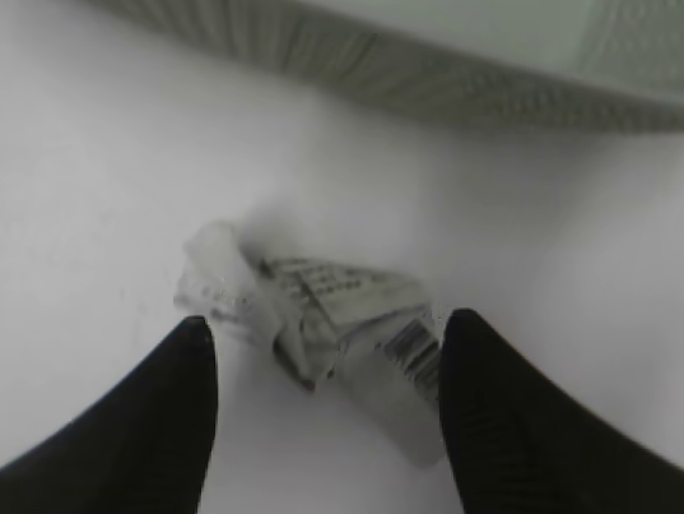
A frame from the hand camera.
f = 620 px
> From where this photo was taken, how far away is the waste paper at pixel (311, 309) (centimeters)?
15.4 centimeters.
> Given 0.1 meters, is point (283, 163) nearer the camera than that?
No.
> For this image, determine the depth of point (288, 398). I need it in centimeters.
17.3 centimeters.
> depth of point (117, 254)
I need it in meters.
0.163 meters.
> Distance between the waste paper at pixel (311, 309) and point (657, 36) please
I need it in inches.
4.4 inches.
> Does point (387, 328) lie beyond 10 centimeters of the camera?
Yes.
